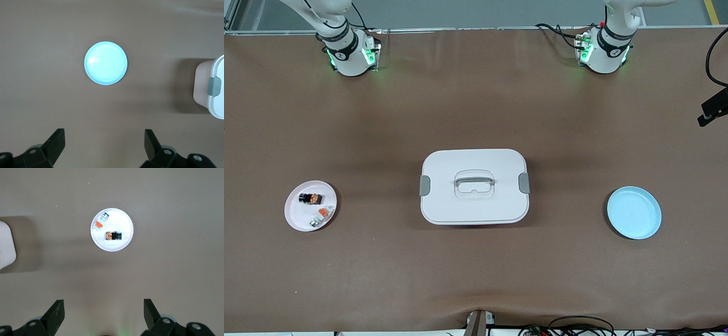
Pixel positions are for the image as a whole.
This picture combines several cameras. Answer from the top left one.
**Question:** Tell me the width of the empty blue plate located at (x=105, y=63) in the real world.
[A] 18.7 cm
[B] 31.4 cm
**Answer:** A

**Question:** camera to the empty blue plate located at (x=105, y=63) distance pls
[A] 59.4 cm
[B] 85.3 cm
**Answer:** A

